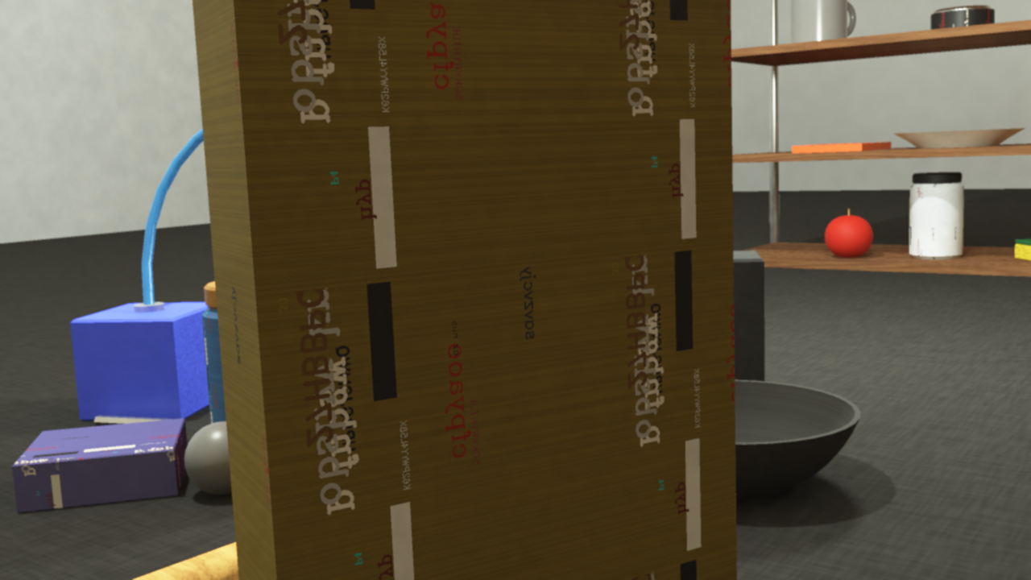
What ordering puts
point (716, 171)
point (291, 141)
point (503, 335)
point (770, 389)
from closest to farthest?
point (291, 141), point (503, 335), point (716, 171), point (770, 389)

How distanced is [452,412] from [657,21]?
0.527 feet

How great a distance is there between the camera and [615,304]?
1.229 feet

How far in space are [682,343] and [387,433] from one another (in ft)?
0.408

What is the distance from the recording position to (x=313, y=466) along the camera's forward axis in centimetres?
32.2

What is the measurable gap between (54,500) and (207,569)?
0.668 feet

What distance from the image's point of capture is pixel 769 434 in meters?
0.628

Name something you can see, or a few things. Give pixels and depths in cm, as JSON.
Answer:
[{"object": "box", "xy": [101, 465], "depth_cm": 59.0}]

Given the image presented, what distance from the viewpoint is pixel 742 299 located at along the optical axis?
71.0 cm

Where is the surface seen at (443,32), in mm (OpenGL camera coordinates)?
(-23, 84, -330)

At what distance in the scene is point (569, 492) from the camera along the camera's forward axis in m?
0.373

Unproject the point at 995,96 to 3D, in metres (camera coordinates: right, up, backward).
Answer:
(1.656, 0.669, -3.498)

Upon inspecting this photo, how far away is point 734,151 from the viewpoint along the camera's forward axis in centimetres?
408.4

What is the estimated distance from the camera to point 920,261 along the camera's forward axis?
1.484 m

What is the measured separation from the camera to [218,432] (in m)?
0.588

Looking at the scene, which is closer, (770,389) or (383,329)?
(383,329)

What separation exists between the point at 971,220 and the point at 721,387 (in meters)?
2.123

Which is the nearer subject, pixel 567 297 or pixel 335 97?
pixel 335 97
